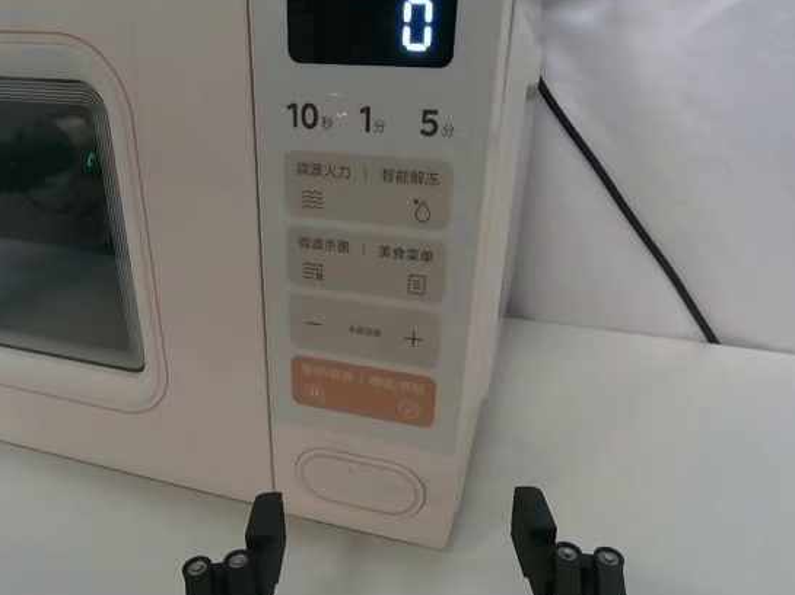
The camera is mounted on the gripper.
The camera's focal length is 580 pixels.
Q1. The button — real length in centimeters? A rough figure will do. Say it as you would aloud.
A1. six centimetres

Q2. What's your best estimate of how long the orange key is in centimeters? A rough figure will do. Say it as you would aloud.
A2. six centimetres

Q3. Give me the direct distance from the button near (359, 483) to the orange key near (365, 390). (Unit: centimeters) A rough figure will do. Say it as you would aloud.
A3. five centimetres

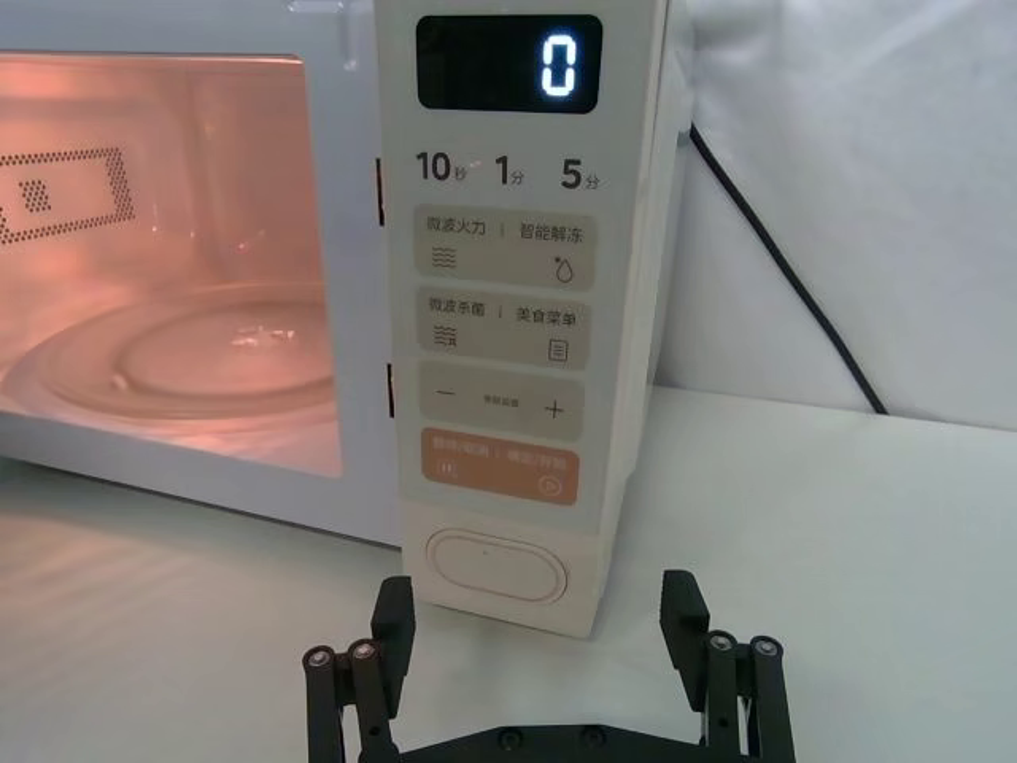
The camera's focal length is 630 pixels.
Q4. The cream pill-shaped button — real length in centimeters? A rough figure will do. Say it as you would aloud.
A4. six centimetres

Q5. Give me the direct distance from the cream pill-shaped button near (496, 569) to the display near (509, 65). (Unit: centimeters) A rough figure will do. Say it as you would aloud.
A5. eighteen centimetres

